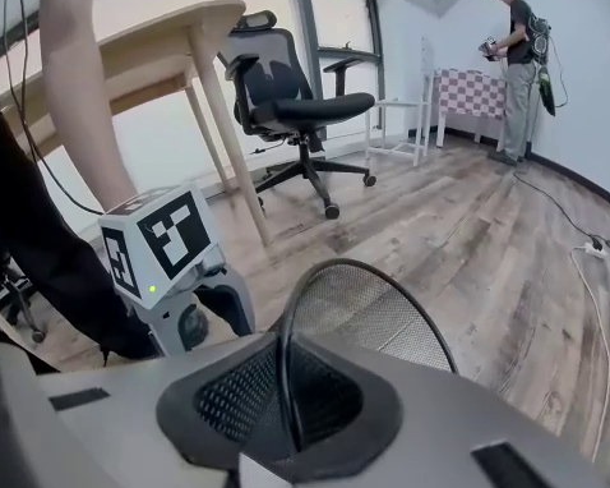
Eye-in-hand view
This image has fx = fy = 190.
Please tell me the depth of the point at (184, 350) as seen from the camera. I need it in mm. 146 millimetres
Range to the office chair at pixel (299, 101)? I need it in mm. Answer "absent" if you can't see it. 567 millimetres
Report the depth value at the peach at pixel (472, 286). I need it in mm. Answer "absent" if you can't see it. absent
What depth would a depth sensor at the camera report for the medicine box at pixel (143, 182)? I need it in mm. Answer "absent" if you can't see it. absent
